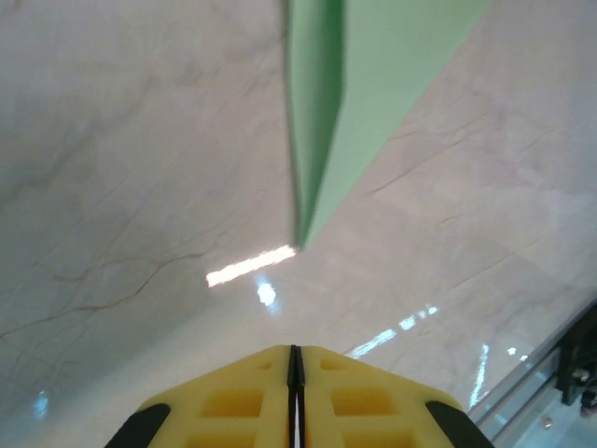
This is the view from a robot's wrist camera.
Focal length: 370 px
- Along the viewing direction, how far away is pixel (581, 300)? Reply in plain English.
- Pixel (581, 300) lies at roughly 31.6 cm from the camera.
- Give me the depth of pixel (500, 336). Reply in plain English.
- In this image, the depth of pixel (500, 336) is roughly 23.3 cm.
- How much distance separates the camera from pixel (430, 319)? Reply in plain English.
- The z-distance from the camera to pixel (430, 319) is 18.1 cm.
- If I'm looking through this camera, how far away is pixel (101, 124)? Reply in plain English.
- From the lens, pixel (101, 124) is about 8.4 cm away.
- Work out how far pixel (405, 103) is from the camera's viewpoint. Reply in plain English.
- From where the picture was taken, pixel (405, 103) is about 14.2 cm away.
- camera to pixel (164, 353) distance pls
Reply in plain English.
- In this image, the depth of pixel (164, 353) is roughly 10.4 cm.
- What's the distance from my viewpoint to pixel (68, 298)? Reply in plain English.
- The distance between the camera and pixel (68, 298) comes out to 8.7 cm.
